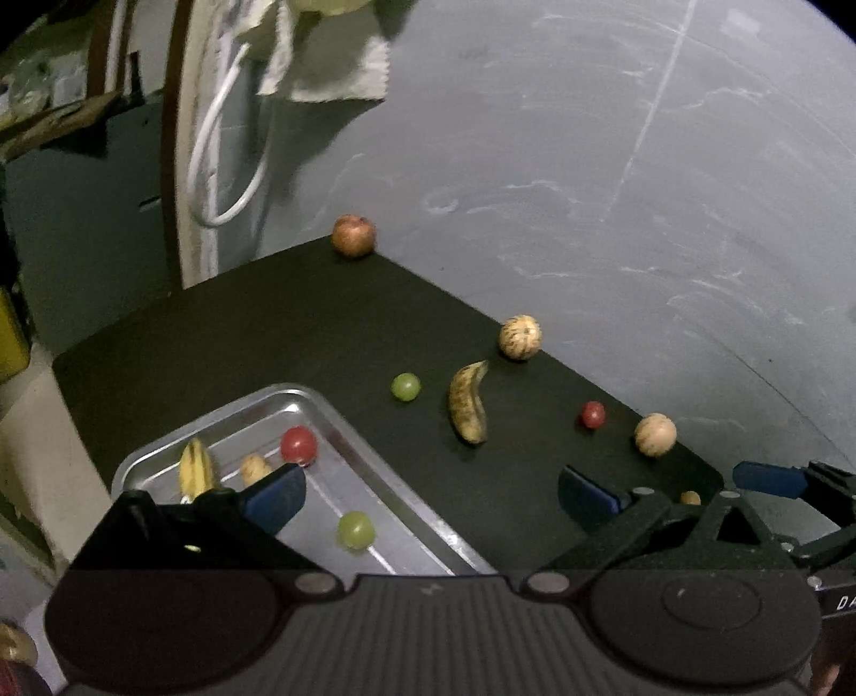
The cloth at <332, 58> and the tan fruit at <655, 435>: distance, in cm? 63.7 cm
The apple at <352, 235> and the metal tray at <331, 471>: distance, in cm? 34.9 cm
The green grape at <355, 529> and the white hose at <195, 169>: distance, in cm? 51.4 cm
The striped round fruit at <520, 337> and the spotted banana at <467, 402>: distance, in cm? 13.0 cm
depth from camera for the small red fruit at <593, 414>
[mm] 422 mm
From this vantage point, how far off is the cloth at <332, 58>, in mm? 405 mm
